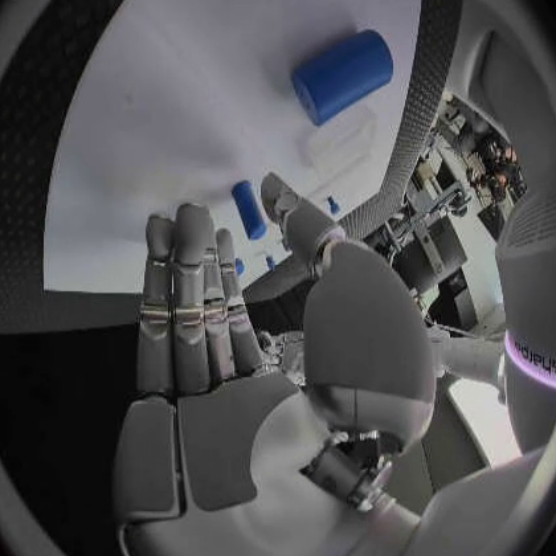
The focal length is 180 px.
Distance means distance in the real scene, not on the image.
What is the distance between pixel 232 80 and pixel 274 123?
4.4 cm

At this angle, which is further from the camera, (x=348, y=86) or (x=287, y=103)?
(x=287, y=103)

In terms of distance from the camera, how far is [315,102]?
0.078m

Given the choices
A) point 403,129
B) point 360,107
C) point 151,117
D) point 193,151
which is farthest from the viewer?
point 403,129

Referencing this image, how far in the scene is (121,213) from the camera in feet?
0.302

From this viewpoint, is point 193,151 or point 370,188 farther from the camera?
point 370,188

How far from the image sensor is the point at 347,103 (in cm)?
8.1

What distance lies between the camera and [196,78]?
6.2cm

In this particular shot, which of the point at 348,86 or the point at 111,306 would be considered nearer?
the point at 348,86

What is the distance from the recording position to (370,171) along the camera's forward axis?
235 millimetres

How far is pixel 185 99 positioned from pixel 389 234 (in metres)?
1.436

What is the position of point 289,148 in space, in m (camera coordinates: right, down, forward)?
(0.010, -0.088, 0.138)

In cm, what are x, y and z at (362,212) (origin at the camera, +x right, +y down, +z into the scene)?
(20.7, -12.7, 40.3)

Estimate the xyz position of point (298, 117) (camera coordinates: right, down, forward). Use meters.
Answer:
(0.017, -0.096, 0.114)

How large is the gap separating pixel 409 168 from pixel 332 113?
371 millimetres

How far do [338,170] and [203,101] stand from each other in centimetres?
16.9

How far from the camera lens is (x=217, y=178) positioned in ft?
0.410

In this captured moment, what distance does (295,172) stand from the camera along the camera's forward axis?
16.9 centimetres

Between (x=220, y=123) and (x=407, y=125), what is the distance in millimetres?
251

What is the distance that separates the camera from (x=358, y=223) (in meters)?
0.464

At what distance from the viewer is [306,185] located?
0.651 feet

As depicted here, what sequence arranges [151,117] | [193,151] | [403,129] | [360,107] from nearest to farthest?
[151,117]
[193,151]
[360,107]
[403,129]

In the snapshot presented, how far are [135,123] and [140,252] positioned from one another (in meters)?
0.108
